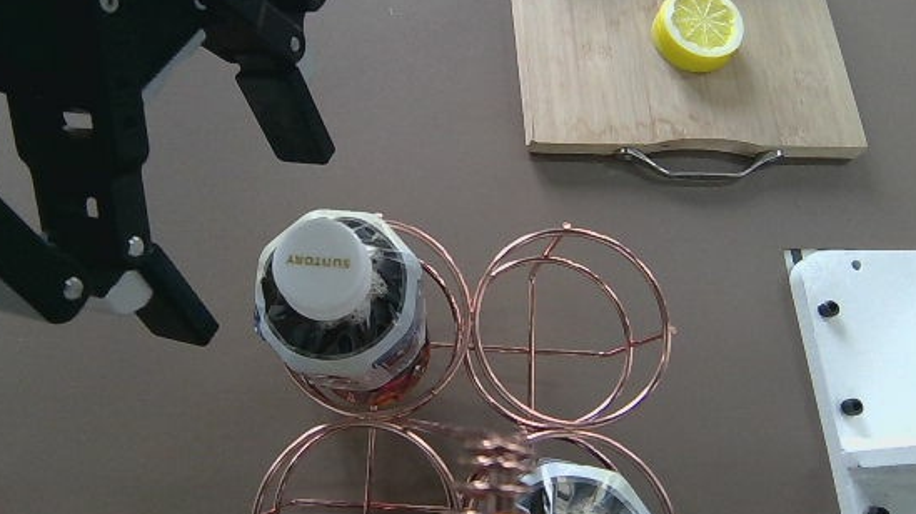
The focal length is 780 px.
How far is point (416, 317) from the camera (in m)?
0.31
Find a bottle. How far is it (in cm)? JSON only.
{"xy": [339, 282], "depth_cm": 27.9}
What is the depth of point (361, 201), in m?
0.50
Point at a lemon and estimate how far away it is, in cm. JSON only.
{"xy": [698, 25], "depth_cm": 54.0}
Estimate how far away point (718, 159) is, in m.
0.54
